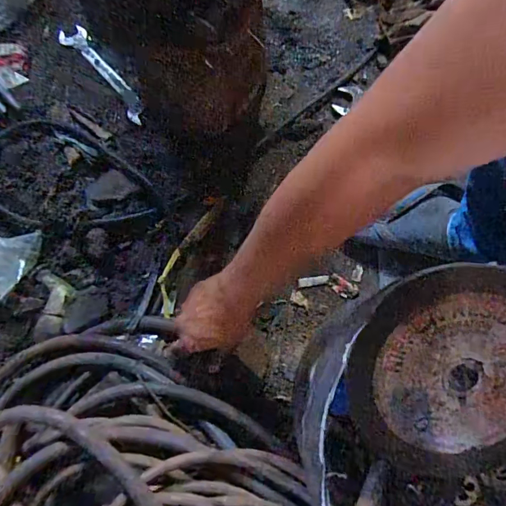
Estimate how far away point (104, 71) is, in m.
0.68
